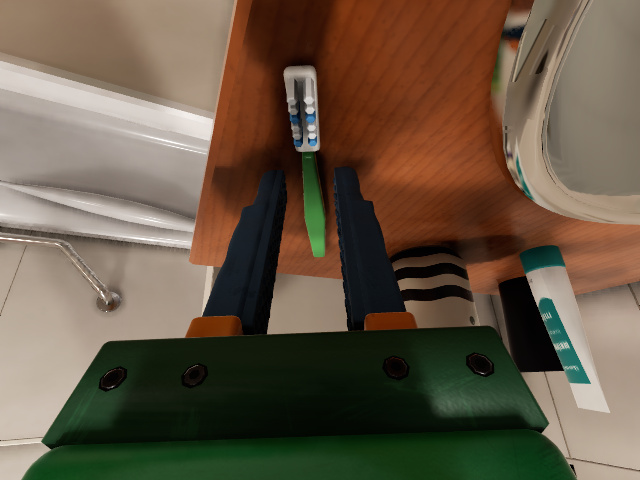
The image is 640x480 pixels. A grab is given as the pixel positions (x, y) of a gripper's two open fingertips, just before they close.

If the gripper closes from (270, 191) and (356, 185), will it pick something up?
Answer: Yes

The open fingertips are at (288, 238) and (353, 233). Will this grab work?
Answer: No

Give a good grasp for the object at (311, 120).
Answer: [[284, 196], [340, 193]]

